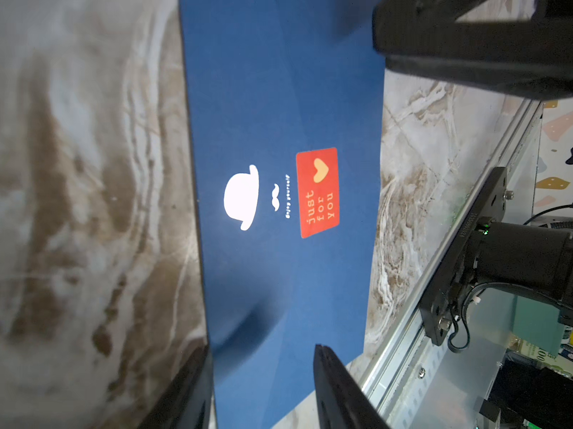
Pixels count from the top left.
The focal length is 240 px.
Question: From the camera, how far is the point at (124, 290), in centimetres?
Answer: 7 centimetres

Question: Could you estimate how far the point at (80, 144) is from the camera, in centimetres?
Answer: 6 centimetres

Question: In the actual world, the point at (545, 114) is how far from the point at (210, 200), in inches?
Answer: 23 inches

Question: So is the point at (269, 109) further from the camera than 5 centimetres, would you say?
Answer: yes

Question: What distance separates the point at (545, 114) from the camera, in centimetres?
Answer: 44 centimetres

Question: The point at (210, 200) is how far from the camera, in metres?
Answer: 0.08 metres

